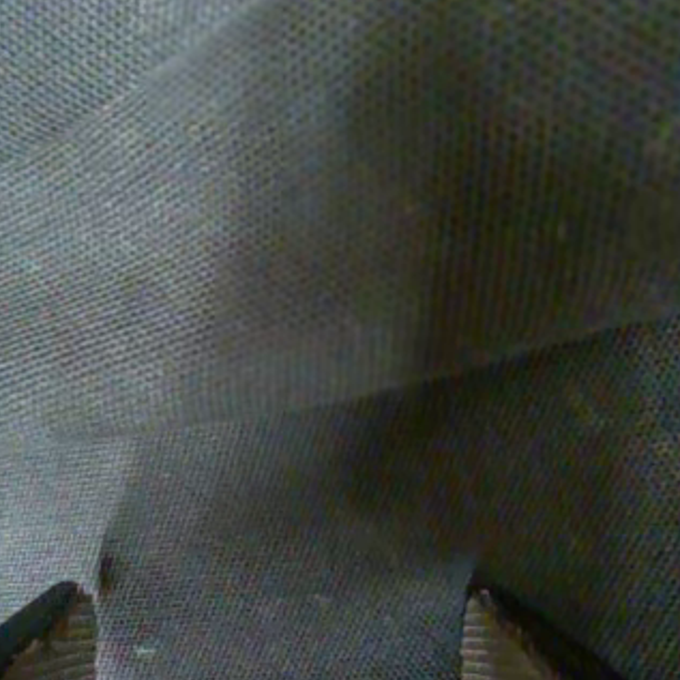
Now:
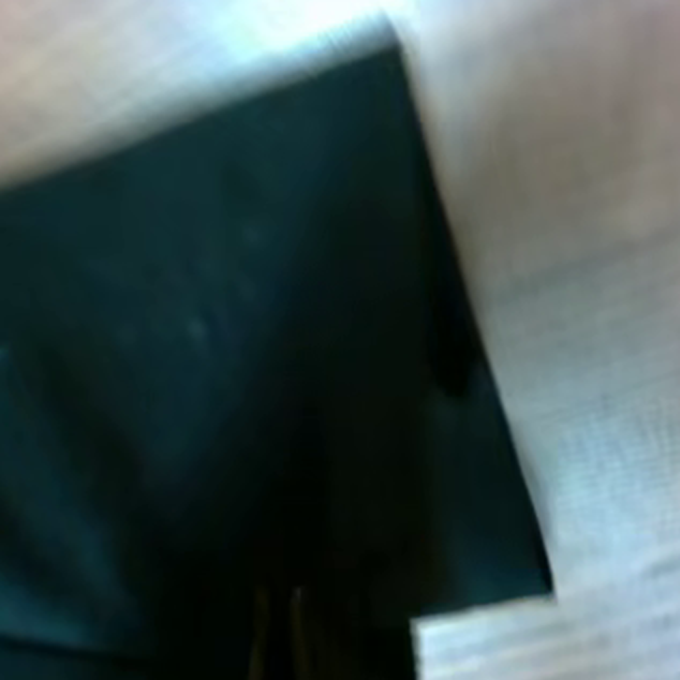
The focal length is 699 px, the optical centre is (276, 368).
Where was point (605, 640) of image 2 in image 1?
out of view
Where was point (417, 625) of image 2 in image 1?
out of view
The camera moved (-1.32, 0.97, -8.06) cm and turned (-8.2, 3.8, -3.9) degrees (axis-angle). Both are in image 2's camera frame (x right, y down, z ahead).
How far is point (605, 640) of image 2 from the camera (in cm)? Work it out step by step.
Match in image 1: out of view, so can't triangulate
Depth by eye ≈ 20.7 cm
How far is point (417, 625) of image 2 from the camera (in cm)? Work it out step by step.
Match in image 1: out of view, so can't triangulate
Depth by eye ≈ 21.7 cm
